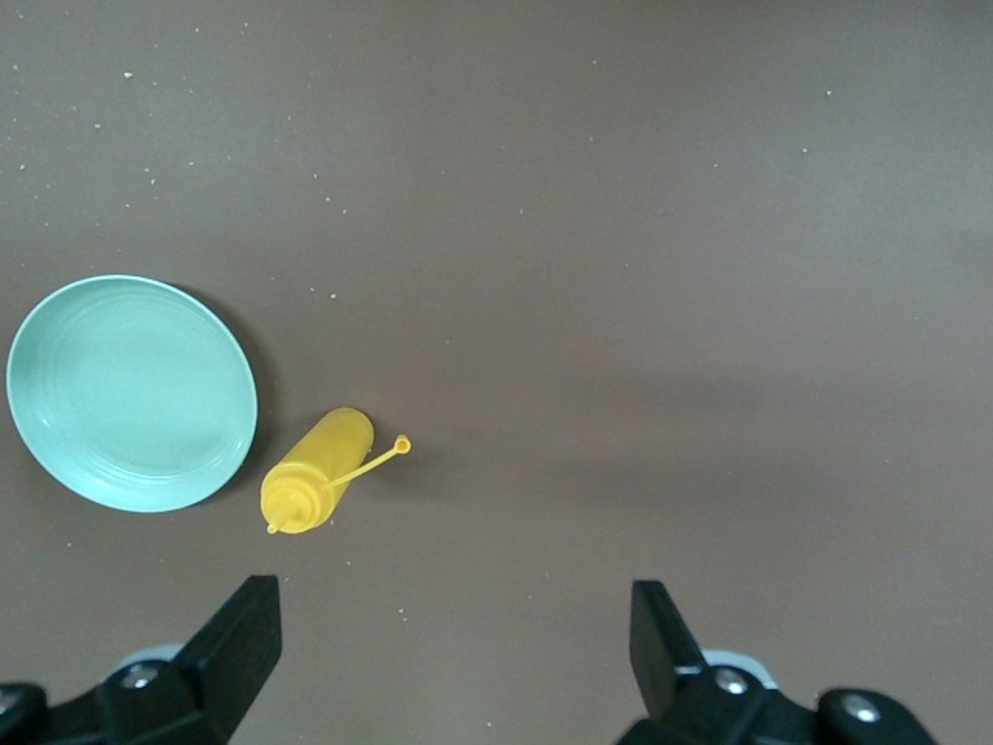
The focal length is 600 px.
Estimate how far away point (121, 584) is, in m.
0.546
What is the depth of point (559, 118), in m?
0.460
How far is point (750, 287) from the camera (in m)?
0.489
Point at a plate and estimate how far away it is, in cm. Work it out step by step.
Position in the image: (132, 399)
Edge pixels: (41, 303), (222, 484)
Size in the image = sqrt((222 - 41)^2 + (484 - 303)^2) = 256 px
Physical size ≈ 19.7 cm
Depth = focal length * physical size / size in the image = 600 * 19.7 / 256 = 46.2 cm
